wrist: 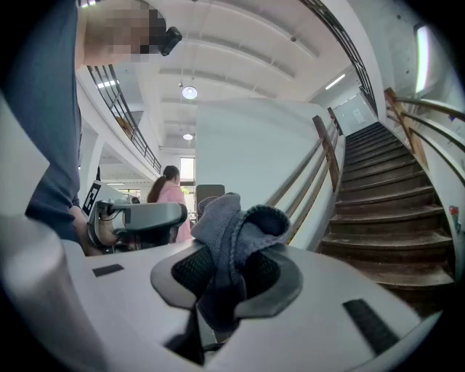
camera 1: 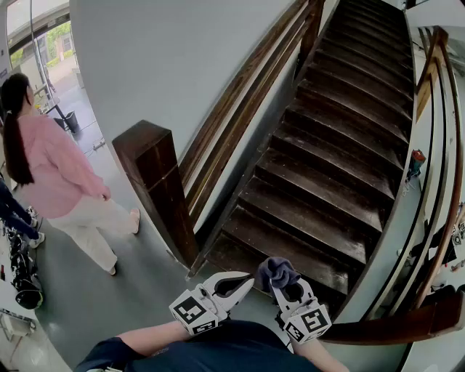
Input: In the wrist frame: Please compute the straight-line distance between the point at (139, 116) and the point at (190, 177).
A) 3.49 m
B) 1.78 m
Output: A
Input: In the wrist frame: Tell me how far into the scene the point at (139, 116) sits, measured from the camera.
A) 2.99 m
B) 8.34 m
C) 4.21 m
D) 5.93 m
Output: A
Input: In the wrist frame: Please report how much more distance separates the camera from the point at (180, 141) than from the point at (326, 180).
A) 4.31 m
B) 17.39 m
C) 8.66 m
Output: A
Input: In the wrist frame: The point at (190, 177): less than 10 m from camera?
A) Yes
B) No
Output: A
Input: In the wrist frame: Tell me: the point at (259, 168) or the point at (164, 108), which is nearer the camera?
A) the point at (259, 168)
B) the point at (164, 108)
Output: A
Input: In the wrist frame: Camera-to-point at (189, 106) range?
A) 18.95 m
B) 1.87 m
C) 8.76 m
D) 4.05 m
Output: D
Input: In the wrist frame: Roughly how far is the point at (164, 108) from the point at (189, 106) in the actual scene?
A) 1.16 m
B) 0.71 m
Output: A
